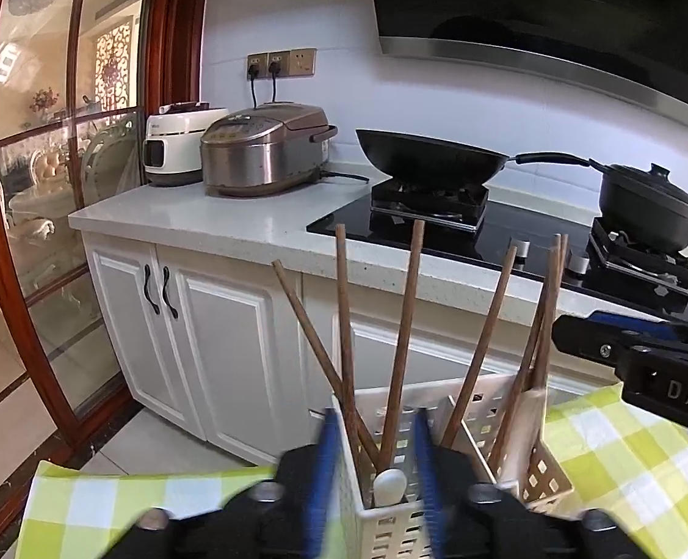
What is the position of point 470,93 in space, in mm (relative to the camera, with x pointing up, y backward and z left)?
(506, -879, -320)

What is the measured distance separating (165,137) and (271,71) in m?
0.40

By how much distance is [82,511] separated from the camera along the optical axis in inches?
9.59

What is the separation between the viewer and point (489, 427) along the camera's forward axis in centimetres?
24.4

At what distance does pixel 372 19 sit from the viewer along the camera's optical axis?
89.8 cm

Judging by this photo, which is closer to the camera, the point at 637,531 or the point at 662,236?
the point at 637,531

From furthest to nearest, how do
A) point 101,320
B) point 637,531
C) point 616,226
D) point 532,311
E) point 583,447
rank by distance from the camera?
point 101,320
point 616,226
point 532,311
point 583,447
point 637,531

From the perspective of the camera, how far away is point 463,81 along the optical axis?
0.87 meters

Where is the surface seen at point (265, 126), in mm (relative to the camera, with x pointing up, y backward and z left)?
(343, -782, 179)

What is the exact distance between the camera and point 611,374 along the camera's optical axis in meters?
0.44

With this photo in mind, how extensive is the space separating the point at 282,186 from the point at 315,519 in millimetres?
852

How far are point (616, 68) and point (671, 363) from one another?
2.948 feet

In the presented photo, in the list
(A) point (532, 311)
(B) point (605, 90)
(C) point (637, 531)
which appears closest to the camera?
(C) point (637, 531)

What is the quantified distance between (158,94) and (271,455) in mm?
1264

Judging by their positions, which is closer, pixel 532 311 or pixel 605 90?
pixel 532 311

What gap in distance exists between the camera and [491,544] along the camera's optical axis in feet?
0.18

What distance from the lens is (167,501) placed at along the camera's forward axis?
0.27 meters

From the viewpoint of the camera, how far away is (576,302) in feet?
1.45

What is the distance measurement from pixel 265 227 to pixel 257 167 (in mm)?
222

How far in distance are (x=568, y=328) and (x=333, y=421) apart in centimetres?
12.3

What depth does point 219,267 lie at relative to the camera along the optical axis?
68.3 cm

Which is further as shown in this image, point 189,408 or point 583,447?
point 189,408

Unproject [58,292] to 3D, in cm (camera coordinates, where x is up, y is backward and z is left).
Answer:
(-0.6, -99.3, 95.6)
